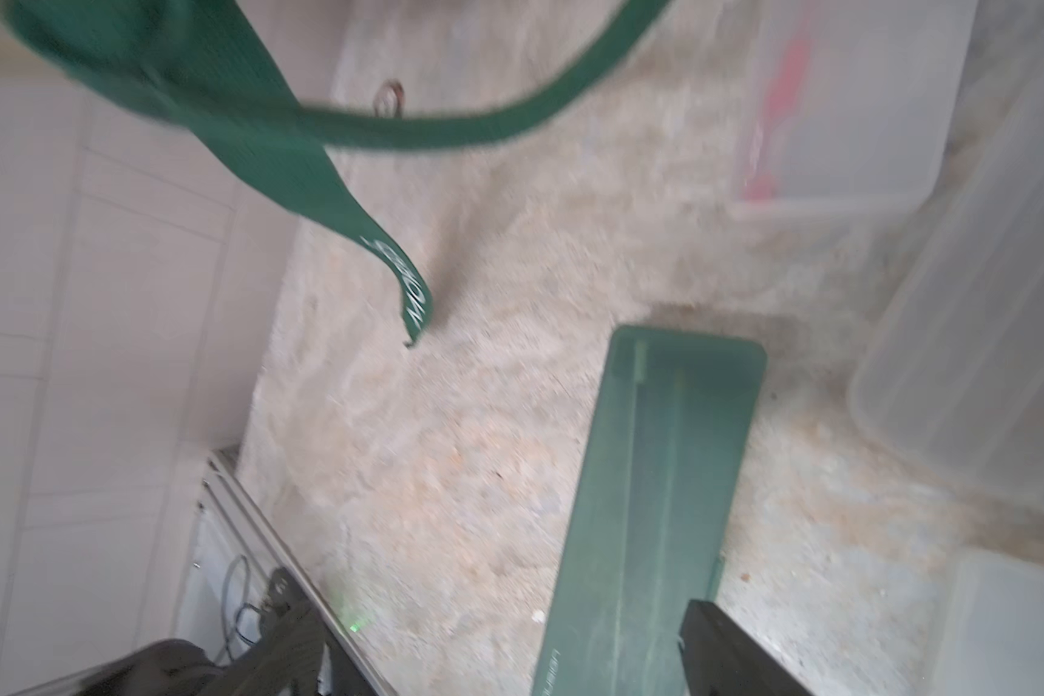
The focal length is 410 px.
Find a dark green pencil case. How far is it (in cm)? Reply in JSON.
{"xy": [649, 517], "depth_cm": 19.9}
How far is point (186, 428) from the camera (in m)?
0.52
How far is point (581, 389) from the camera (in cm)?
24.4
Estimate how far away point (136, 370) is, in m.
0.46
